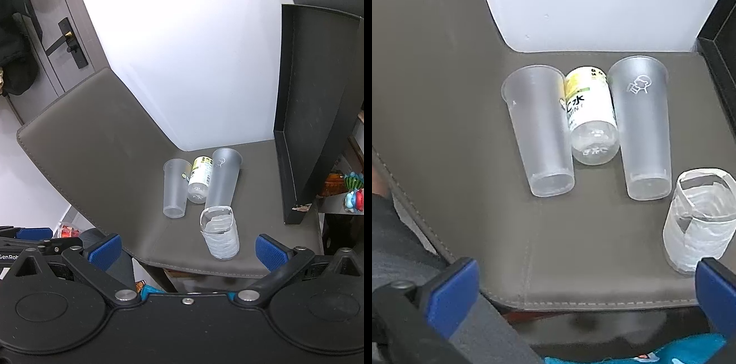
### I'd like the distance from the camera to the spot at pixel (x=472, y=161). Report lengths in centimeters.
Around 42.6 centimetres

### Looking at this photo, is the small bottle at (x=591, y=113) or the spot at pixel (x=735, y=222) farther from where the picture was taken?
The small bottle at (x=591, y=113)

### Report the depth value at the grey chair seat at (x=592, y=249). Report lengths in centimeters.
Around 45.1 centimetres

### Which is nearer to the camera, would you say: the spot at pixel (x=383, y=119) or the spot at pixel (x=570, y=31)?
The spot at pixel (x=383, y=119)

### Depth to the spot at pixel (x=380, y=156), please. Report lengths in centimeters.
Around 25.0 centimetres

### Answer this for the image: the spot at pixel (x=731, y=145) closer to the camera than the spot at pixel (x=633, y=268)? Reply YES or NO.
NO

